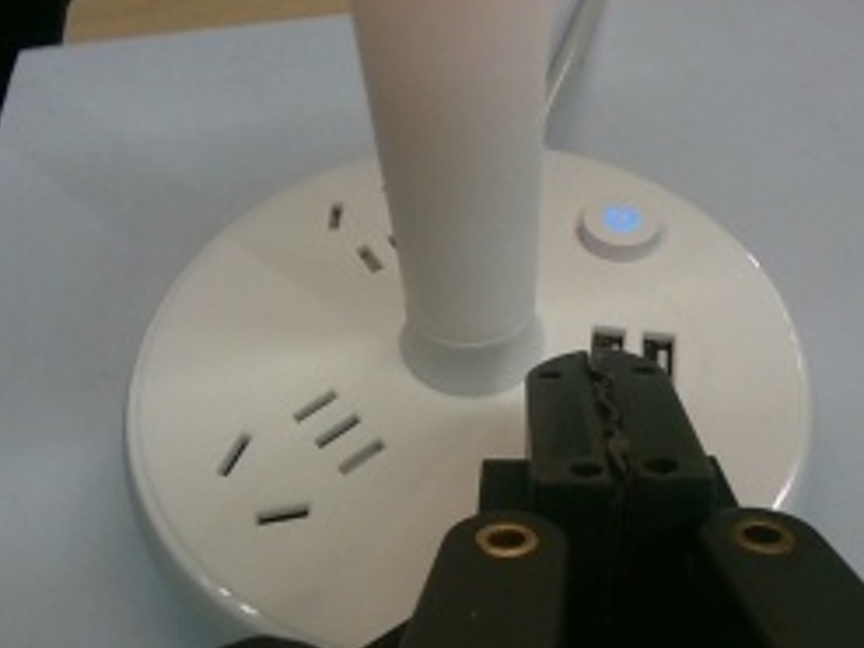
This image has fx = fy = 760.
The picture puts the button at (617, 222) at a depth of 6 inches.
